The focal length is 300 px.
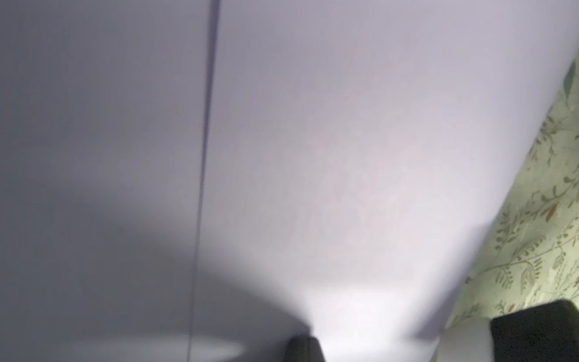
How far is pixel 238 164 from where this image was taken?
0.07m

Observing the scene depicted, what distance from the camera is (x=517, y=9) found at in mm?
77

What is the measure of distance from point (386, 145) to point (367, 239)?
0.03 meters

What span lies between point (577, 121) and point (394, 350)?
5.34 inches

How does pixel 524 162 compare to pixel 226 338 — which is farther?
pixel 524 162

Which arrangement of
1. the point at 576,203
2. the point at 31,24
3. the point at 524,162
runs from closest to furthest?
the point at 31,24 < the point at 524,162 < the point at 576,203

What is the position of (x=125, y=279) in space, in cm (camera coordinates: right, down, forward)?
(-3.4, 1.9, 6.3)

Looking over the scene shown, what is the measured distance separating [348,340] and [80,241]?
0.09 meters

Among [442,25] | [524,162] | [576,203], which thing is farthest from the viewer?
[576,203]

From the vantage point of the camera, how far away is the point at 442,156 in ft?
0.28

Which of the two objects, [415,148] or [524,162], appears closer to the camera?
[415,148]

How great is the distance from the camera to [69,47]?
47mm

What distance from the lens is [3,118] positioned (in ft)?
0.15

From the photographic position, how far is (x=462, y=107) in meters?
0.08

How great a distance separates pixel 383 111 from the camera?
72 mm

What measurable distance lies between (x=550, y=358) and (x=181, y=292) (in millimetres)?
103

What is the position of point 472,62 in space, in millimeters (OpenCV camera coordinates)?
(48, -29, 76)

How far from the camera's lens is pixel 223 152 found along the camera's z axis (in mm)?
63

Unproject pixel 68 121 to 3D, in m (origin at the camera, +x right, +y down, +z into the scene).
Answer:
(-0.036, -0.009, 0.050)

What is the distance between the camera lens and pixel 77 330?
0.204 feet

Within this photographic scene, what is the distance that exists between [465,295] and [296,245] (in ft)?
0.37

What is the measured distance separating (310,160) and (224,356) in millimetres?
56
